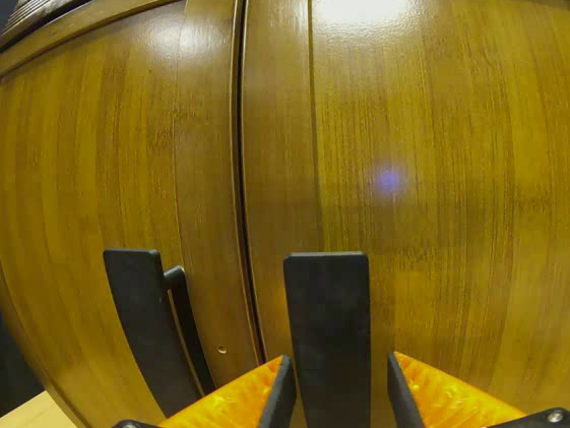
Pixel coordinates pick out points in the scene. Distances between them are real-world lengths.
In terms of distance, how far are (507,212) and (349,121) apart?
92 mm

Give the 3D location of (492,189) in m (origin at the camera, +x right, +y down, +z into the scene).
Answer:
(0.097, -0.013, 0.131)

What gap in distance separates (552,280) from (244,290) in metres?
0.165

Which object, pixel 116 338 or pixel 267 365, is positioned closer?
pixel 267 365

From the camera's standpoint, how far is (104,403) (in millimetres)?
216

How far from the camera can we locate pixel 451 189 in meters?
0.136

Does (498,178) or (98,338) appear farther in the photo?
(98,338)

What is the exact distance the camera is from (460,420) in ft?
0.234

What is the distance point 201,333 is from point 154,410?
0.120m

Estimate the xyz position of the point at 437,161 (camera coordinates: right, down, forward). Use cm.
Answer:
(6.9, -2.8, 13.6)

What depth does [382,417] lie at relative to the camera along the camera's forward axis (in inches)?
6.33

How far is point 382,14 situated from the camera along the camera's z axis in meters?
0.130

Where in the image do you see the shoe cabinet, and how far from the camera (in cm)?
[468,168], 13.2 cm

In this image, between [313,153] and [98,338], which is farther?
[98,338]

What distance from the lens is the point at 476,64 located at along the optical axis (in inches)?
4.83

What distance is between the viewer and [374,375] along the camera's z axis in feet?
0.515

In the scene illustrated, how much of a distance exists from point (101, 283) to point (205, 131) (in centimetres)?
13.0

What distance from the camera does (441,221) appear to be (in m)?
0.139
